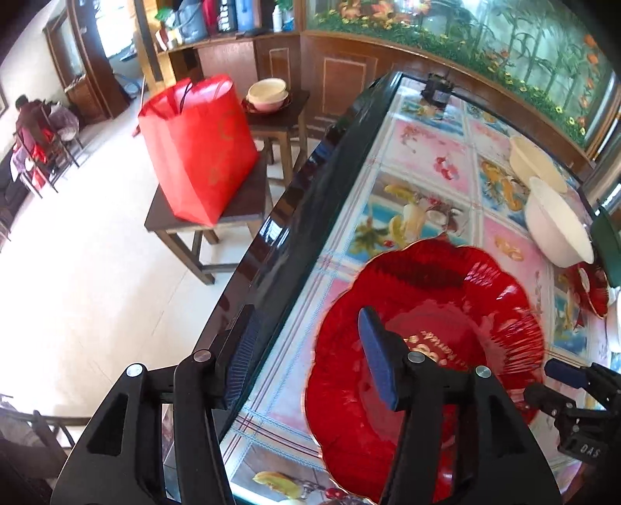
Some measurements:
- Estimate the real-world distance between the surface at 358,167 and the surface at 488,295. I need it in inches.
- 7.4 inches.
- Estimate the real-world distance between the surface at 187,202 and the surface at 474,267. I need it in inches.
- 20.1 inches.
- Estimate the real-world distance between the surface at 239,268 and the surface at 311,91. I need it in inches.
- 51.2 inches.
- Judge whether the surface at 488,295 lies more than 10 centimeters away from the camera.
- Yes.
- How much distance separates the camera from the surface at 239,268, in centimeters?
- 19.7 centimeters.
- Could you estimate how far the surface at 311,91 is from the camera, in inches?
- 43.9 inches.
